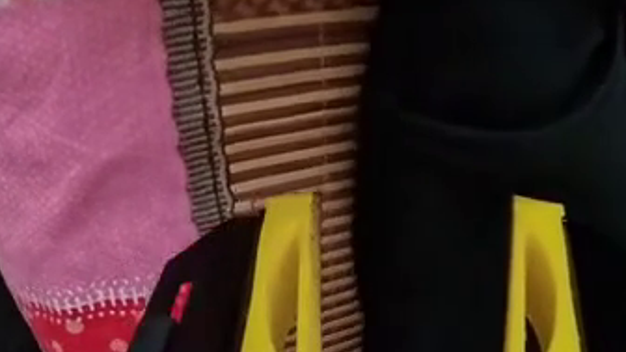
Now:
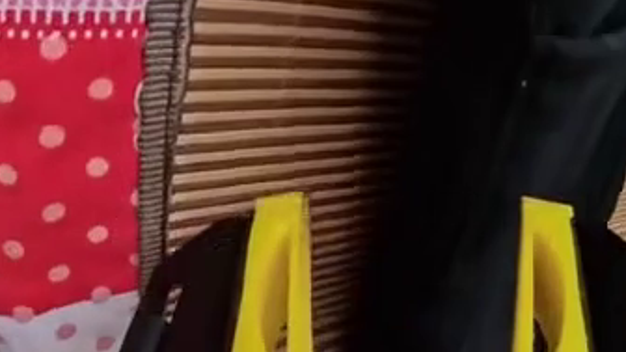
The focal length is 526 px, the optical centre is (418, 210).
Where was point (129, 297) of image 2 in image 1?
out of view
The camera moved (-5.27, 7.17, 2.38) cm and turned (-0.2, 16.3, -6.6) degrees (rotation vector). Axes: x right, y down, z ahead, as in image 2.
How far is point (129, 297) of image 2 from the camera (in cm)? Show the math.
Same point in image 1: out of view, so can't triangulate
Estimated depth ≈ 18.8 cm
